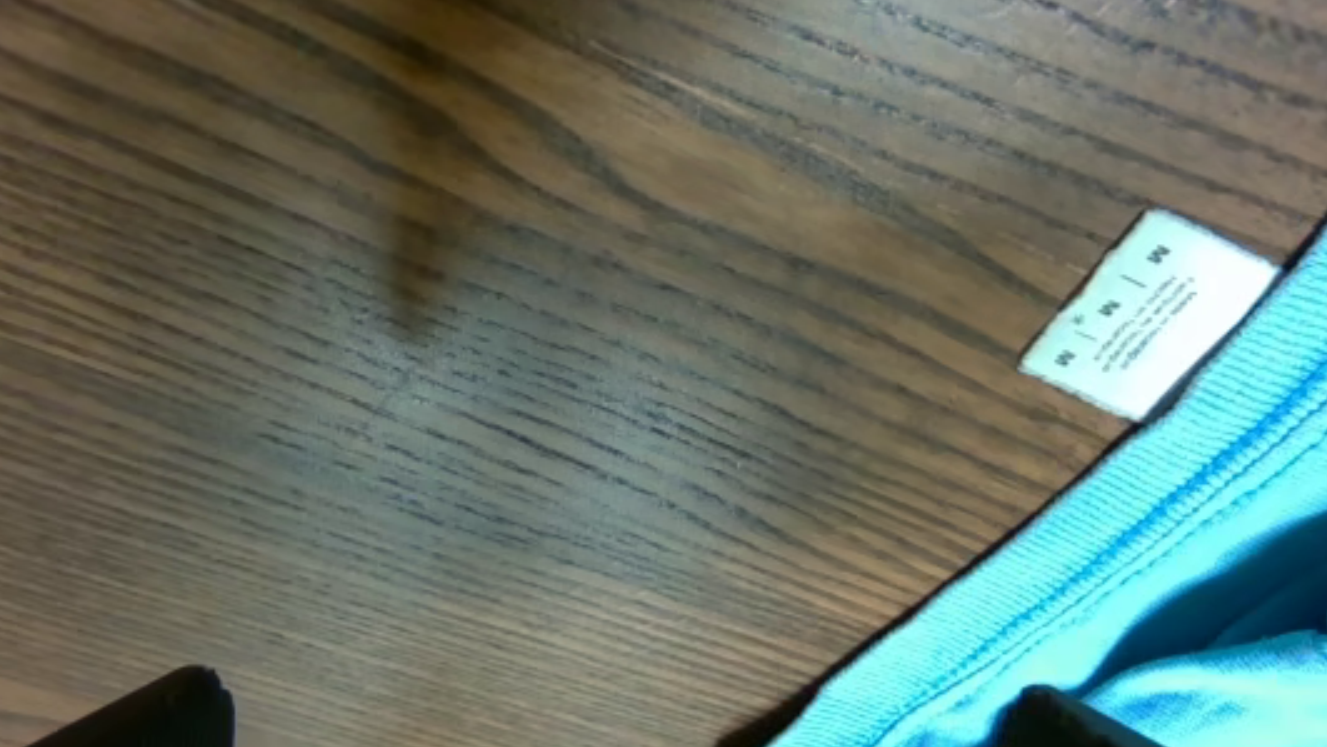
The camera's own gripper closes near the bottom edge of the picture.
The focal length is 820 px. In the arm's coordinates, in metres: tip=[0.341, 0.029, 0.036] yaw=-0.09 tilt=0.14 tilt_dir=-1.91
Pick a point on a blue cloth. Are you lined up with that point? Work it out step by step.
Blue cloth: pixel (1198, 595)
Going straight down, the gripper lands at: (625, 475)
Error right in the image ≈ 0.100 m
Error up in the image ≈ -0.020 m
Image right, in the arm's axes = (cos(yaw), sin(yaw)) = (cos(-0.09), sin(-0.09)) = (0.996, -0.090)
Image up, in the arm's axes = (-sin(yaw), cos(yaw)) = (0.090, 0.996)
Move = error right × image right + error up × image up = 0.100 × (0.996, -0.090) + (-0.020) × (0.090, 0.996) = (0.098, -0.029) m
Target = tip + move = (0.341, 0.029) + (0.098, -0.029) = (0.439, 0.000) m
Length of the move = √(0.098² + (-0.029)²) = 0.102 m
Lined up (within 0.02 m)? 0.102 ≥ 0.02, so no
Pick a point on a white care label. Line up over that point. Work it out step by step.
White care label: pixel (1175, 286)
Going straight down, the gripper lands at: (625, 475)
Error right in the image ≈ 0.075 m
Error up in the image ≈ 0.037 m
Image right, in the arm's axes = (cos(yaw), sin(yaw)) = (cos(-0.09), sin(-0.09)) = (0.996, -0.090)
Image up, in the arm's axes = (-sin(yaw), cos(yaw)) = (0.090, 0.996)
Move = error right × image right + error up × image up = 0.075 × (0.996, -0.090) + 0.037 × (0.090, 0.996) = (0.078, 0.030) m
Target = tip + move = (0.341, 0.029) + (0.078, 0.030) = (0.419, 0.059) m
Length of the move = √(0.078² + 0.030²) = 0.084 m
Lined up to begin with (within 0.02 m)? 0.084 ≥ 0.02, so no
